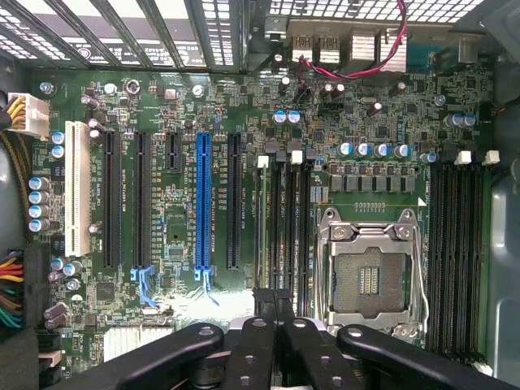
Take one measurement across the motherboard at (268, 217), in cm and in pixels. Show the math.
Actual size ≈ 31.0 cm
Edges: (41, 224), (485, 212)
Apparent size = √((485 − 41)² + (224 − 212)²) = 444 px
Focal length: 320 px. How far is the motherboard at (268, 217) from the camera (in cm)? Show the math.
Depth = focal length × actual size ÷ apparent size = 320 × 31.0 ÷ 444 = 22.3 cm
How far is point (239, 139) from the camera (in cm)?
21.3
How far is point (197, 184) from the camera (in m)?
0.21
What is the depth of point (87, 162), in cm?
21.1
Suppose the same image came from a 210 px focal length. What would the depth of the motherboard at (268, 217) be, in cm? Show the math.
Depth = focal length × actual size ÷ apparent size = 210 × 31.0 ÷ 444 = 14.7 cm
